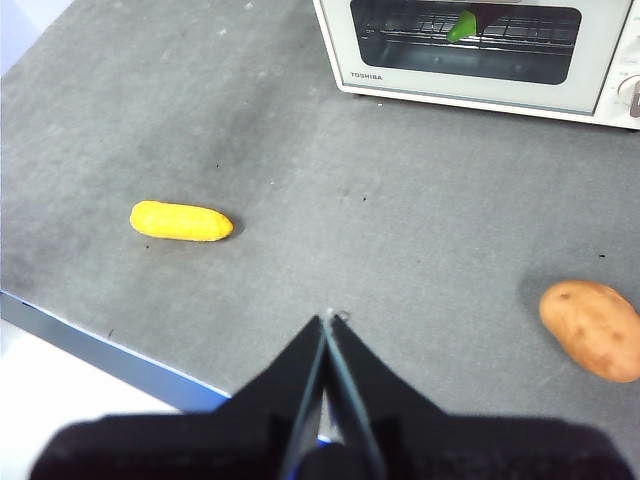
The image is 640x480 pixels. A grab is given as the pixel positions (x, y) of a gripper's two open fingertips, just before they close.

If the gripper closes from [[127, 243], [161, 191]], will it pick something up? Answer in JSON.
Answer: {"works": false, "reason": "slips"}

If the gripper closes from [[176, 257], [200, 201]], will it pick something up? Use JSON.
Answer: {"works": true}

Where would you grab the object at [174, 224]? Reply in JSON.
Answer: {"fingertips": [[166, 253], [204, 205]]}

